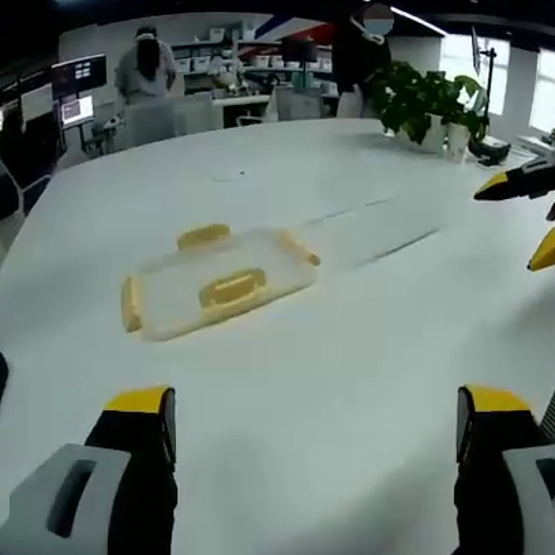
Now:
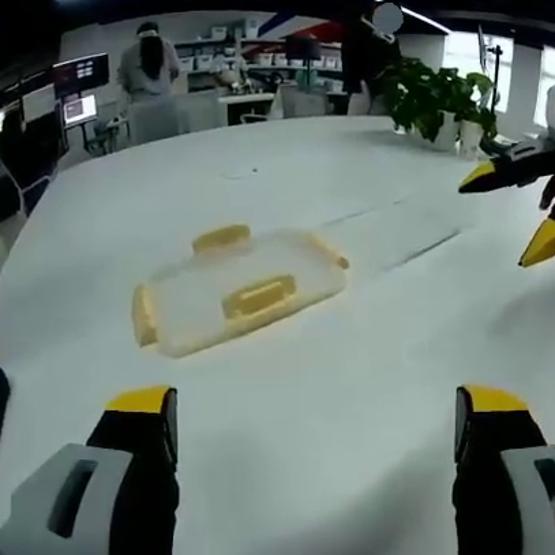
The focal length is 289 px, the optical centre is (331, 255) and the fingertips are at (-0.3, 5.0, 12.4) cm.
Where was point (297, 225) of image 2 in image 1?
[277, 224]
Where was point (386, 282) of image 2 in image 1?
[355, 278]
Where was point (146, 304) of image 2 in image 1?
[133, 295]
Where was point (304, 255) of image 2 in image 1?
[277, 252]
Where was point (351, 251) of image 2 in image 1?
[323, 249]
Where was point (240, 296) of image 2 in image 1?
[215, 287]
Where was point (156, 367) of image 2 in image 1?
[141, 351]
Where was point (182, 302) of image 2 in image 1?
[165, 293]
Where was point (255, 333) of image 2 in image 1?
[230, 321]
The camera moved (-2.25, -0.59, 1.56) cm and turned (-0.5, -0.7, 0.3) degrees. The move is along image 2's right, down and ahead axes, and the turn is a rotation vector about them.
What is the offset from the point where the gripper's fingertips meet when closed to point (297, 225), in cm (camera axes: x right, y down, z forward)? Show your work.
In image 1: (277, 224)
Lens distortion: small
With the camera's turn undone = (277, 224) rotated by (0.5, 0.7, -0.3) degrees = (280, 222)
Disparity in x = 280 − 297 = -17 px
Pixels from centre = 280 − 331 = -51 px
Depth = (focal length × move right − pixels from centre × move ahead) / disparity = (289 × (-2.25) − (-51) × 1.56) / (-17) = (-650.25 − (-79.56)) / (-17) = -570.69 / (-17) = 33.6 cm
Right of the camera = (x − centre x) × depth / focal length = (297 − 331) × 33.6 / 289 = -4.0 cm
Down from the camera = (y − centre y) × depth / focal length = (225 − 255) × 33.6 / 289 = -3.5 cm
Offset = (right, down, depth) − fingertips = (-4.0, -3.5, 33.6) − (-0.3, 5.0, 12.4) = (-3.7, -8.5, 21.2) cm
Between the fingers? no
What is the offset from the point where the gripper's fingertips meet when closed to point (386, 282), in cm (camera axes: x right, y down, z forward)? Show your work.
In image 1: (355, 278)
Lens distortion: small
With the camera's turn undone = (355, 278) rotated by (0.5, 0.7, -0.3) degrees = (359, 275)
Disparity in x = 359 − 386 = -27 px
Pixels from centre = 359 − 331 = 28 px
Depth = (focal length × move right − pixels from centre × move ahead) / disparity = (289 × (-2.25) − 28 × 1.56) / (-27) = (-650.25 − 43.68) / (-27) = -693.93 / (-27) = 25.7 cm
Right of the camera = (x − centre x) × depth / focal length = (386 − 331) × 25.7 / 289 = 4.9 cm
Down from the camera = (y − centre y) × depth / focal length = (282 − 255) × 25.7 / 289 = 2.4 cm
Offset = (right, down, depth) − fingertips = (4.9, 2.4, 25.7) − (-0.3, 5.0, 12.4) = (5.2, -2.6, 13.3) cm
Between the fingers? no
